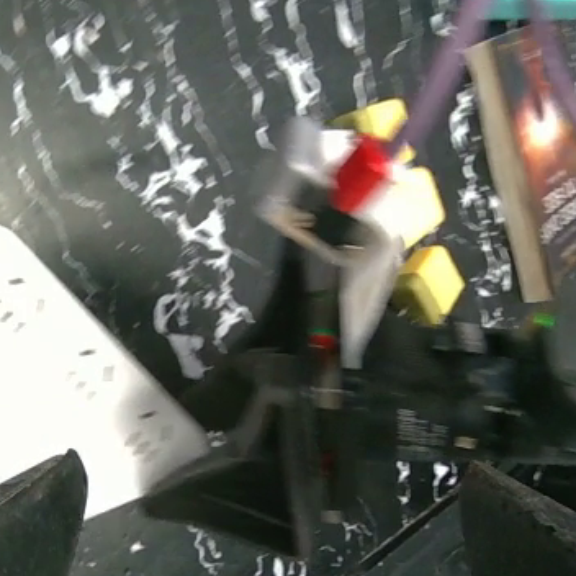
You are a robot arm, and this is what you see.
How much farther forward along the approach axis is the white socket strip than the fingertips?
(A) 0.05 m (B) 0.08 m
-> (B)
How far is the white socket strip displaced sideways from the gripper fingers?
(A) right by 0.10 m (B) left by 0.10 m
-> (B)
